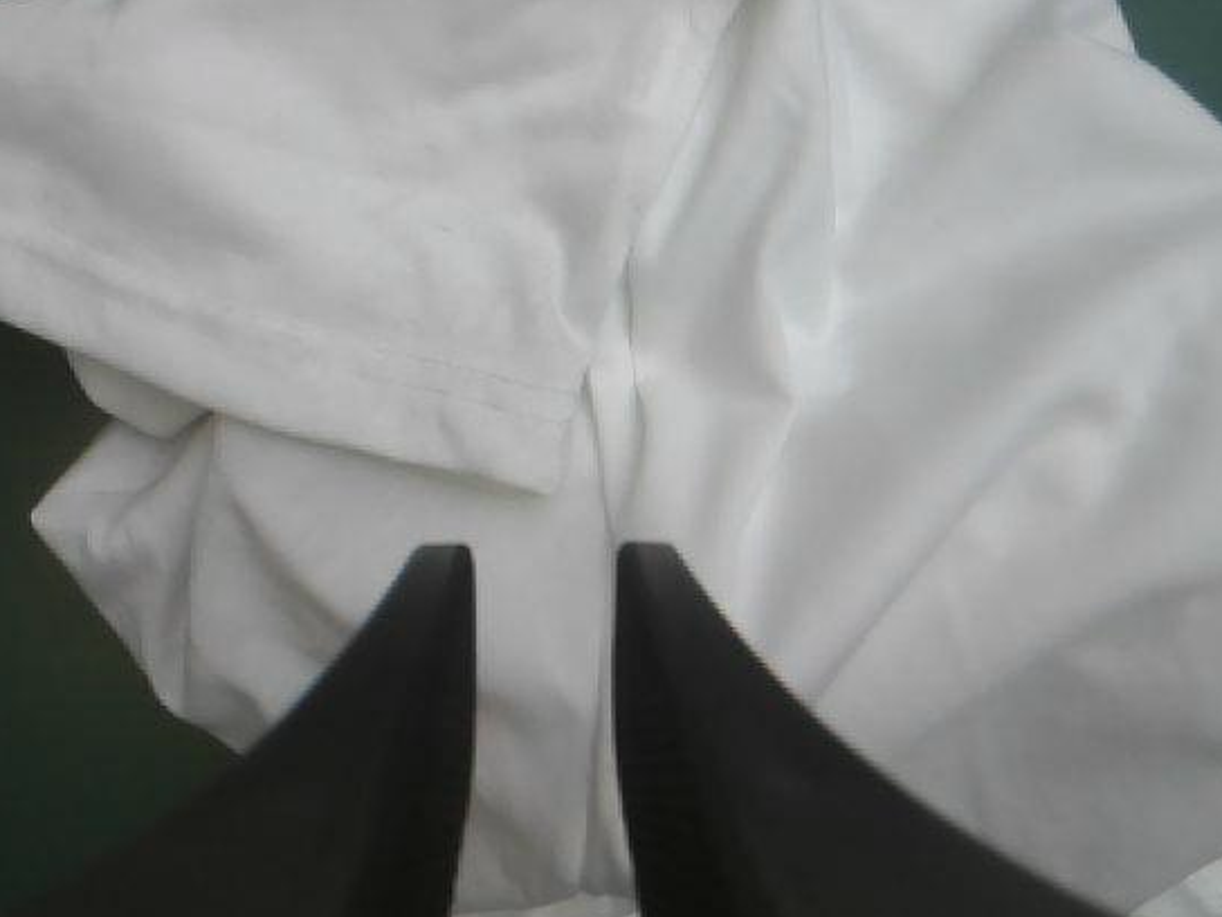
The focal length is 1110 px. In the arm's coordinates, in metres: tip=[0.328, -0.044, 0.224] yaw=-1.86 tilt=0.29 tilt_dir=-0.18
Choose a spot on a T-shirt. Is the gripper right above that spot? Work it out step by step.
T-shirt: pixel (910, 297)
Going straight down, the gripper lands at: (566, 452)
Offset right in the picture ≈ 0.074 m
Offset up in the picture ≈ 0.028 m
Picture right, in the arm's axes = (cos(yaw), sin(yaw)) = (cos(-1.86), sin(-1.86)) = (-0.285, -0.958)
Picture up, in the arm's axes = (-sin(yaw), cos(yaw)) = (0.958, -0.285)
Move = offset right × picture right + offset up × picture up = 0.074 × (-0.285, -0.958) + 0.028 × (0.958, -0.285) = (0.006, -0.079) m
Goal = tip + move = (0.328, -0.044) + (0.006, -0.079) = (0.334, -0.123) m
Length of the move = √(0.006² + (-0.079)²) = 0.079 m
Lined up (within 0.02 m)? 0.079 ≥ 0.02, so no
